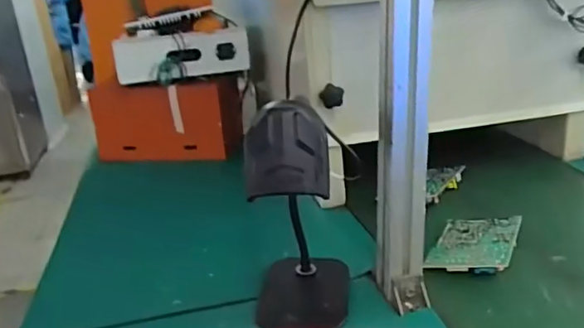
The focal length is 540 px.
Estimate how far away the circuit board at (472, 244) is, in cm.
69.6
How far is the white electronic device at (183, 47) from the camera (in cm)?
106.4
